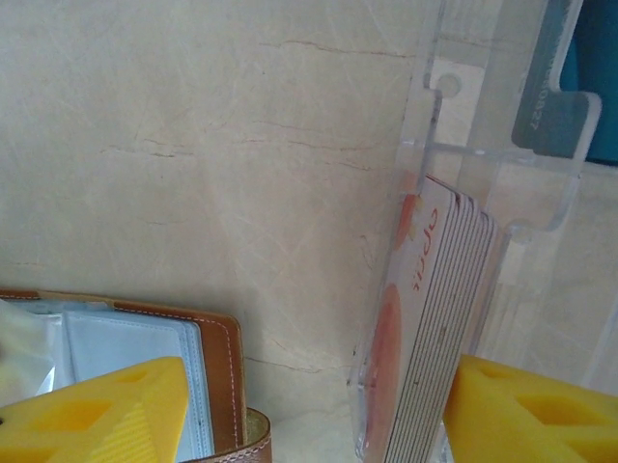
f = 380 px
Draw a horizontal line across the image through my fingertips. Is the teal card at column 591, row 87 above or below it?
above

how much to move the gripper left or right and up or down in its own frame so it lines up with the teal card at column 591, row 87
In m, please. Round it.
right by 0.08 m, up by 0.06 m

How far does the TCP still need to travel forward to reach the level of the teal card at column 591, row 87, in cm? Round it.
4 cm

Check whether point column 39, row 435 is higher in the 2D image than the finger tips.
no

